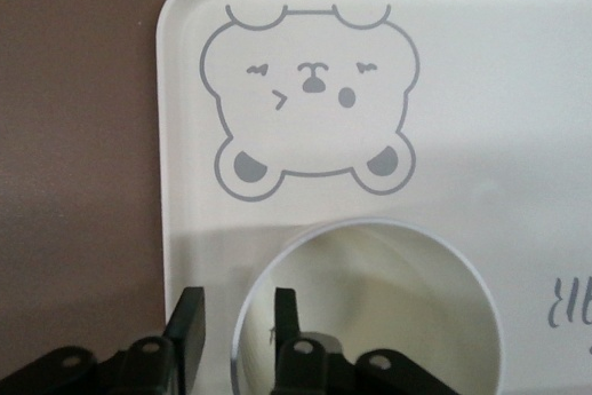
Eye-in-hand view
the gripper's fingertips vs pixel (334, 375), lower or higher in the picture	higher
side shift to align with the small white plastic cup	right by 6 centimeters
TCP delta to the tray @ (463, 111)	right by 11 centimeters, up by 8 centimeters and forward by 6 centimeters
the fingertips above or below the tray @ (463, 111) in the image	below
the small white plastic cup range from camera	19 centimeters
